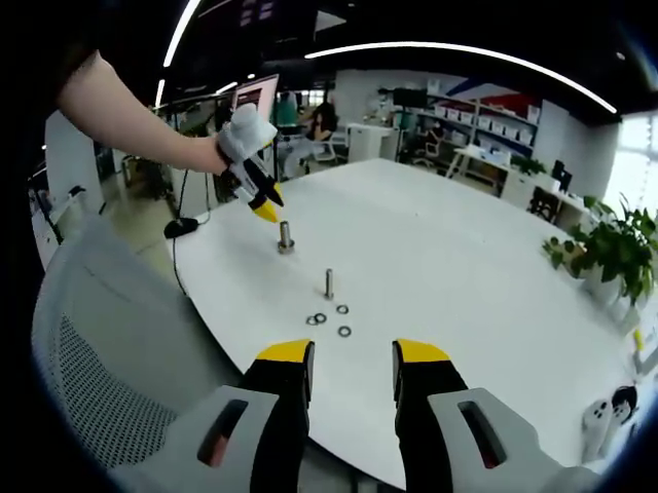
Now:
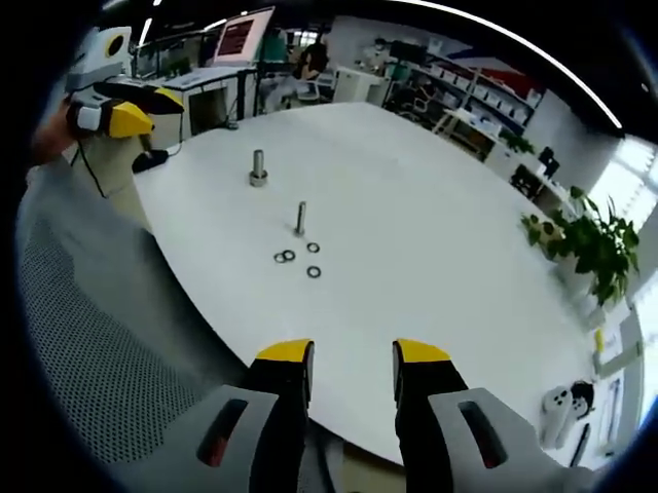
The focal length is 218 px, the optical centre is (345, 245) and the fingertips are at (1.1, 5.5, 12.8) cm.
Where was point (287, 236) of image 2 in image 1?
[317, 301]
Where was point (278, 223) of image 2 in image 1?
[307, 289]
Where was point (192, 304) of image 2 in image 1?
[227, 357]
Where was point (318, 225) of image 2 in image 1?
[347, 288]
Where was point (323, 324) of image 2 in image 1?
[355, 379]
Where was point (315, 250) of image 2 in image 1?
[345, 311]
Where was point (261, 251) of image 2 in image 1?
[294, 315]
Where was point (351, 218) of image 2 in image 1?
[376, 278]
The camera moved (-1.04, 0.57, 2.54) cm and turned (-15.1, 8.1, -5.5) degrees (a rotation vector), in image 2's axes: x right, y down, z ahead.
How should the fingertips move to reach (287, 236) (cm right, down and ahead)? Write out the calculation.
Same point in image 1: (317, 301)
Lens distortion: small
With the camera's turn undone = (317, 301) rotated by (15.1, -8.1, 5.5) degrees = (284, 239)
Shift in x = 284 - 287 = -3 px, too small to triangulate
Estimated depth ≈ 31.8 cm
Right of the camera ≈ -8.7 cm
Down from the camera ≈ -1.3 cm
From the fingertips = (right, down, depth) - fingertips = (-8.7, -1.3, 31.8) - (1.1, 5.5, 12.8) = (-9.8, -6.8, 19.0) cm
If I closed now, would that point be between the fingertips? no
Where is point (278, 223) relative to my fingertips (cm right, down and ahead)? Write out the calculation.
Same point in image 1: (307, 289)
Lens distortion: small
With the camera's turn undone = (307, 289) rotated by (15.1, -8.1, 5.5) degrees = (274, 226)
Shift in x = 274 - 278 = -4 px, too small to triangulate
Estimated depth ≈ 33.0 cm
Right of the camera ≈ -10.5 cm
Down from the camera ≈ -3.5 cm
From the fingertips = (right, down, depth) - fingertips = (-10.5, -3.5, 33.0) - (1.1, 5.5, 12.8) = (-11.6, -9.0, 20.2) cm
If I closed now, would that point be between the fingertips? no
